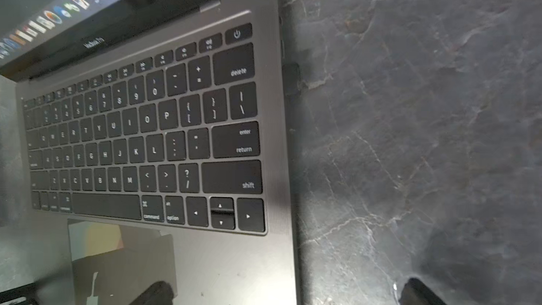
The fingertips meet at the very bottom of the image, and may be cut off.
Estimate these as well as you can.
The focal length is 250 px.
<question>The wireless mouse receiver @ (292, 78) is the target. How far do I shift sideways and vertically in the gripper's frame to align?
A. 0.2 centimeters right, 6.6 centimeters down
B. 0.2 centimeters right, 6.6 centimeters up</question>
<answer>B</answer>
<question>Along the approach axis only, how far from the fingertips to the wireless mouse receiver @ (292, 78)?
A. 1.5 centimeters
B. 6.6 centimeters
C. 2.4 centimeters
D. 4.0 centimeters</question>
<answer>B</answer>
